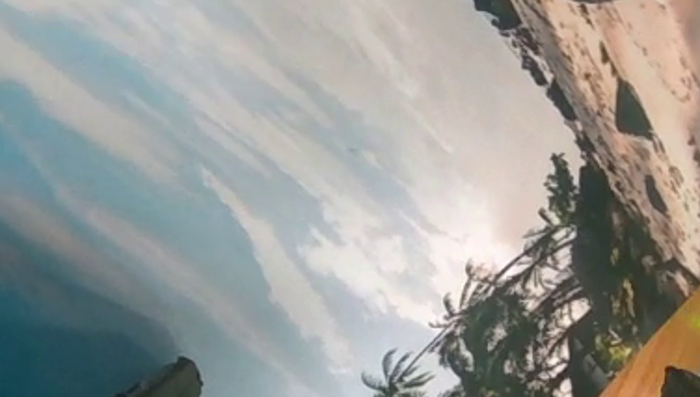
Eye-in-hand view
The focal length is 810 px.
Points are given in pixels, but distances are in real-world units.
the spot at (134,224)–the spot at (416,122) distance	6.7 centimetres
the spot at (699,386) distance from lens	12.2 centimetres
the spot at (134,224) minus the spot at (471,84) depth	-4.7 centimetres
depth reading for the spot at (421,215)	18.6 centimetres
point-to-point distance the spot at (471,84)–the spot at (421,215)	3.2 centimetres
